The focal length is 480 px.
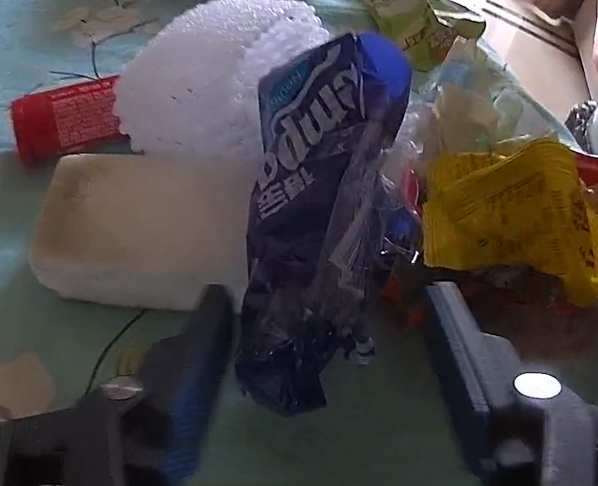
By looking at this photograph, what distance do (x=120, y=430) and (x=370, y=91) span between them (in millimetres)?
86

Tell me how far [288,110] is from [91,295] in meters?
0.091

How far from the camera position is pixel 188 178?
0.162 m

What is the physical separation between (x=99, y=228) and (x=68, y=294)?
27mm

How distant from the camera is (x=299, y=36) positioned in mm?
160

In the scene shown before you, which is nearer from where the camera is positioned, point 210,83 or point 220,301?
point 220,301

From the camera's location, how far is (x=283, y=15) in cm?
16.2

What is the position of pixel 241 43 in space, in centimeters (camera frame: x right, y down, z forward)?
(-2.1, -6.8, 15.5)

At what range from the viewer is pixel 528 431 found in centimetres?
6.8

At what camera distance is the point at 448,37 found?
28.0 cm

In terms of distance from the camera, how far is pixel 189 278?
0.480ft

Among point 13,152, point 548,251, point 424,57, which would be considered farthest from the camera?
point 424,57

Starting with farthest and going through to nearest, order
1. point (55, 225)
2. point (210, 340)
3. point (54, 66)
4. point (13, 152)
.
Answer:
point (54, 66)
point (13, 152)
point (55, 225)
point (210, 340)

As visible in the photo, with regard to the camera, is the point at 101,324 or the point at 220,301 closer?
the point at 220,301

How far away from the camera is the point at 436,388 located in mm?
162

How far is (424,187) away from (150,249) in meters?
0.093

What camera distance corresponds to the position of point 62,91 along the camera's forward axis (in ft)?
0.589

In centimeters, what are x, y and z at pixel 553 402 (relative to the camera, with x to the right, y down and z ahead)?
(4.1, 2.8, 6.9)

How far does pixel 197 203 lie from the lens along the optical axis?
0.158 m

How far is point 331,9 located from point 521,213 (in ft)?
0.796

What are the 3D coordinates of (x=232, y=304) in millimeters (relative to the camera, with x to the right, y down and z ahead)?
(-15, 14, 110)

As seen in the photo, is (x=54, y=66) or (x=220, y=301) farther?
(x=54, y=66)
